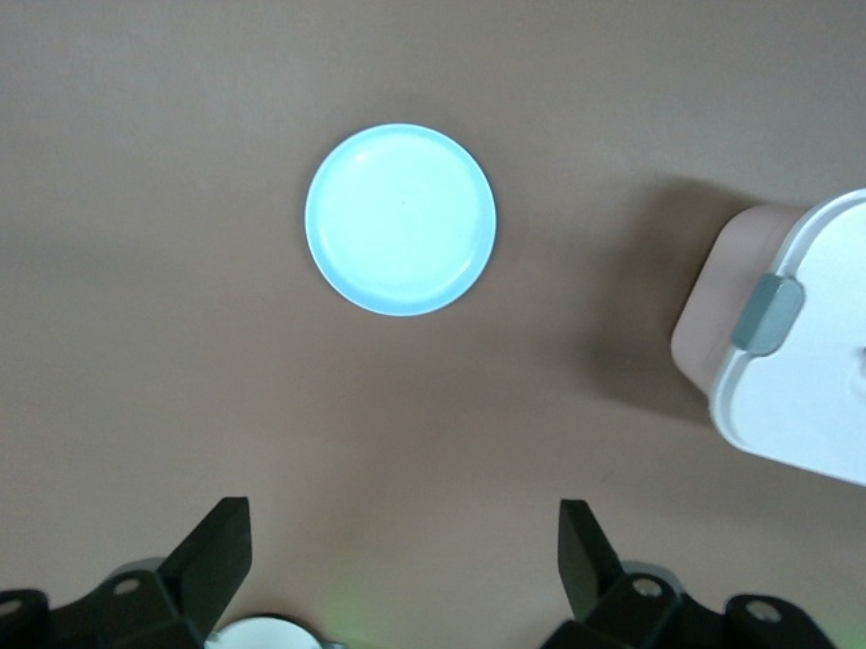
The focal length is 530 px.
### How far is the blue plate at (401, 210) displaced vertically from the end effector's aim, in the end effector frame? Give it in centimeters.
In the wrist camera image, the vertical offset of the blue plate at (401, 210) from the gripper's pointing line is 14.9 cm up.

### Left of the end effector or right of it, where's the blue plate at (401, 210)?
In the photo, the blue plate at (401, 210) is found to the left of the gripper.

### How far does the hand need to go straight ahead to be even with the blue plate at (401, 210)? Give it in centimeters.
Along the tool axis, the blue plate at (401, 210) sits beyond the tool tip by 37.0 cm.

